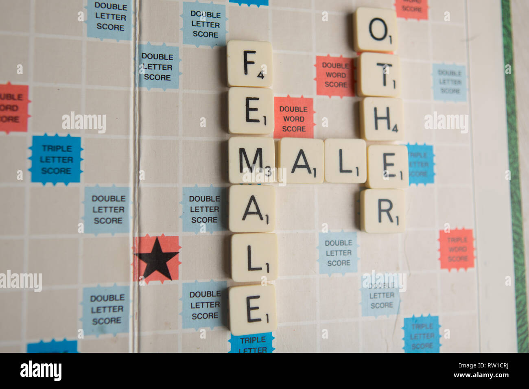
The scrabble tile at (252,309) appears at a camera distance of 16 centimetres.
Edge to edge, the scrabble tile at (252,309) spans 2 centimetres.
